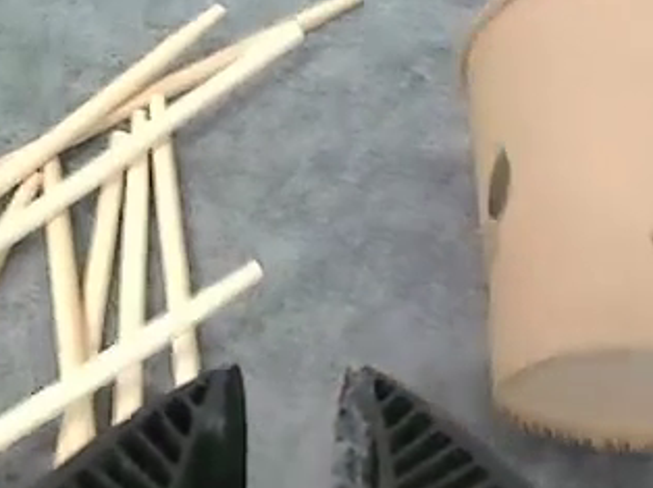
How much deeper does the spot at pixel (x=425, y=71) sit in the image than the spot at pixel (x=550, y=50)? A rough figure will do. 8 cm
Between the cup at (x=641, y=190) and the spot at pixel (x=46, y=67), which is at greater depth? the spot at pixel (x=46, y=67)
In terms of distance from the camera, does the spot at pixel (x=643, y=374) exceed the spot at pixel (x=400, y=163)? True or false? false
